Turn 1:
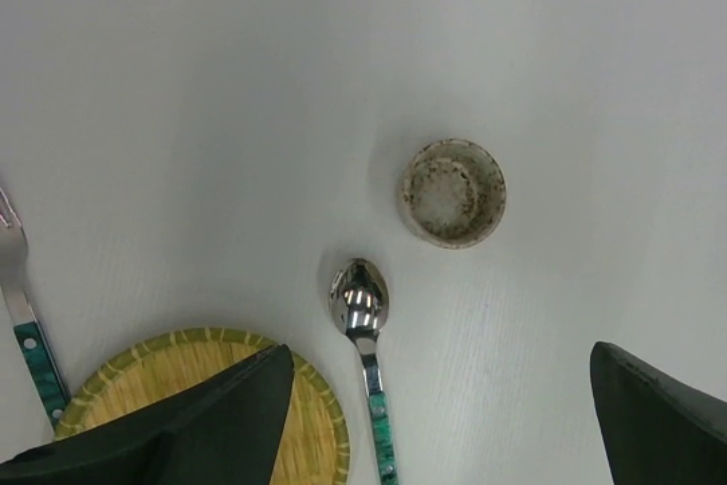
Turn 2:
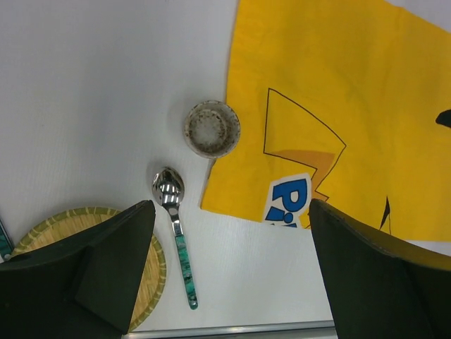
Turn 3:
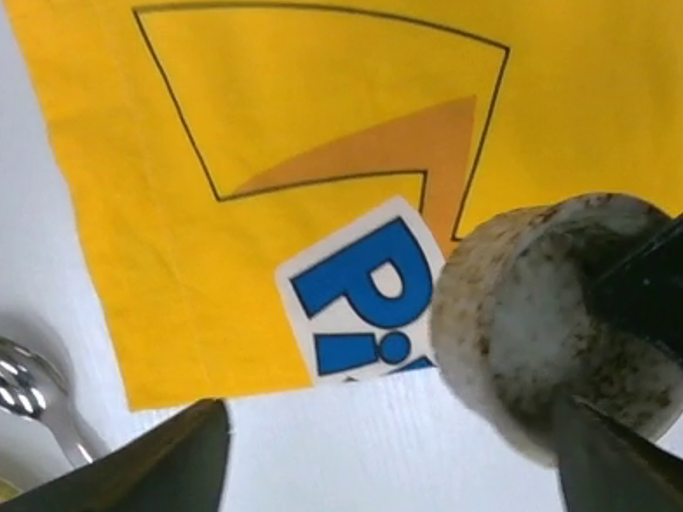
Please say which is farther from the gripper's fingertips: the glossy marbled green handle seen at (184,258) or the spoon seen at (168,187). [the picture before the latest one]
the glossy marbled green handle
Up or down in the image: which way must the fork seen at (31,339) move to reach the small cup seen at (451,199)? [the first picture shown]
up
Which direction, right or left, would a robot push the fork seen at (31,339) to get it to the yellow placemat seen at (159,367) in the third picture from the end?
right
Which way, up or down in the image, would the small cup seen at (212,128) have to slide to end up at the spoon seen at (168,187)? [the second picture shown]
down
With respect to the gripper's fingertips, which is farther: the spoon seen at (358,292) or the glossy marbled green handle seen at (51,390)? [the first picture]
the glossy marbled green handle
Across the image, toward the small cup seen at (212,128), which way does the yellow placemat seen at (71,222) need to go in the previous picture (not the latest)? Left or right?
right
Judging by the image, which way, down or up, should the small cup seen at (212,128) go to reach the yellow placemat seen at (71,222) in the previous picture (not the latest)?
down
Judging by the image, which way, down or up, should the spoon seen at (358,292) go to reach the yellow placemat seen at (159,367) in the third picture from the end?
down
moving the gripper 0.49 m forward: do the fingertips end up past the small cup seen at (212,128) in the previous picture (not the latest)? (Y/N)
Y
